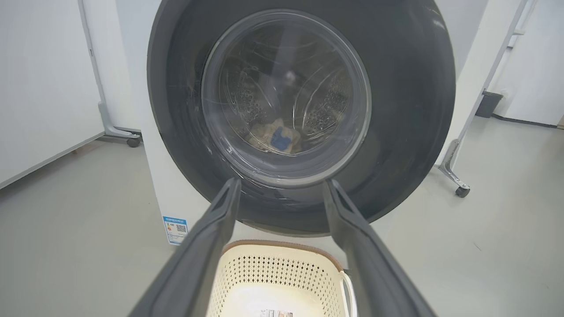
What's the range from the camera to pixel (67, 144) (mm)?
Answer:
approximately 1028 millimeters
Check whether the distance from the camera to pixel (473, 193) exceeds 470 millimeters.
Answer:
yes
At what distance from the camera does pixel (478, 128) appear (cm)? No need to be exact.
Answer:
approximately 225 centimeters
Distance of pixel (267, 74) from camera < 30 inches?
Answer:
yes
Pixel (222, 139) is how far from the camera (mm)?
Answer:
approximately 466 millimeters
